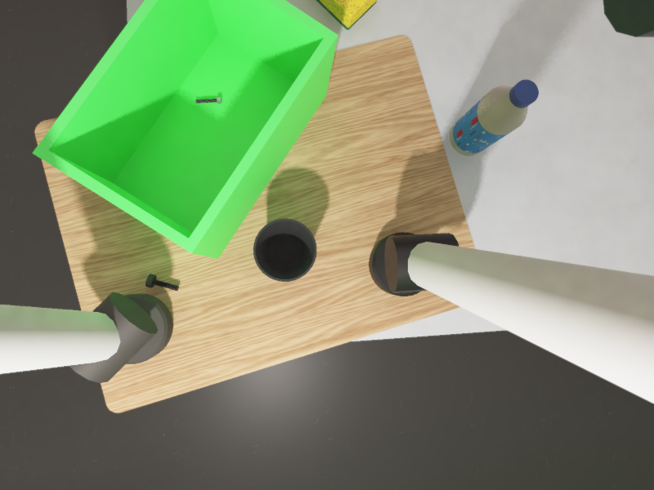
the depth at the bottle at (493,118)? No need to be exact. 553 mm
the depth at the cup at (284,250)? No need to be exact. 640 mm
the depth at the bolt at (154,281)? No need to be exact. 613 mm
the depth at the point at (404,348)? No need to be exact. 1344 mm
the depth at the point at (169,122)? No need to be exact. 639 mm
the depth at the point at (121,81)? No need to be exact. 506 mm
